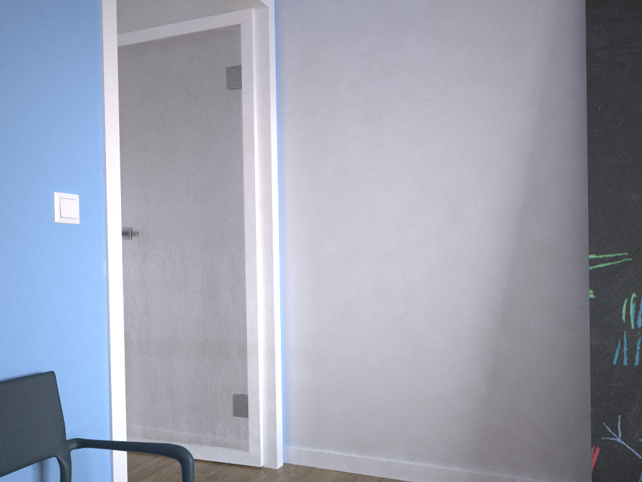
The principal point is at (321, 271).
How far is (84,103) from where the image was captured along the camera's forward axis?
1.55 metres

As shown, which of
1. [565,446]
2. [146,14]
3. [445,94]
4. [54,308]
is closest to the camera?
[54,308]

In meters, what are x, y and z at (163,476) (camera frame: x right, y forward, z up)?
(-0.69, 2.45, -0.90)

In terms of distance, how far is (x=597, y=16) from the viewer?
1.98 metres

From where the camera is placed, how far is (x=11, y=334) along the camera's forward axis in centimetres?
134

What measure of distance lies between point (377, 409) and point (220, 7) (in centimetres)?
204

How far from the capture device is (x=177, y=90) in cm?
264

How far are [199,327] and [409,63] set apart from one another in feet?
4.95

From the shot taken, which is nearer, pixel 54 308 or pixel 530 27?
pixel 54 308

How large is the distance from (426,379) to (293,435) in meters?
0.70

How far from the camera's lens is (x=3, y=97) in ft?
4.34

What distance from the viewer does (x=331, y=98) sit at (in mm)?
2463

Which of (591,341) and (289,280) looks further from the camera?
(289,280)

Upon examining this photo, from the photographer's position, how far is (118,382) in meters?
1.63

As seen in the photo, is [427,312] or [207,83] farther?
[207,83]

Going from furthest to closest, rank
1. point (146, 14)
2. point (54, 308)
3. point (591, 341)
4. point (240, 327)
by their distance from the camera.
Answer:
point (146, 14) > point (240, 327) > point (591, 341) > point (54, 308)

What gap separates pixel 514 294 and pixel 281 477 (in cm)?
125

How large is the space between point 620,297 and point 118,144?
170 cm

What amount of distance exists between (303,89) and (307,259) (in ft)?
2.53

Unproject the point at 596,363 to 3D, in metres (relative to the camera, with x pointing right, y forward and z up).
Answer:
(0.94, 1.90, -0.31)

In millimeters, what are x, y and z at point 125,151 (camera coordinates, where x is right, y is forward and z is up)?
(-972, 2754, 595)

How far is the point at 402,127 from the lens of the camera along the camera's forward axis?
2.34 m

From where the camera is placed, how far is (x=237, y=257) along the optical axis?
8.36 feet
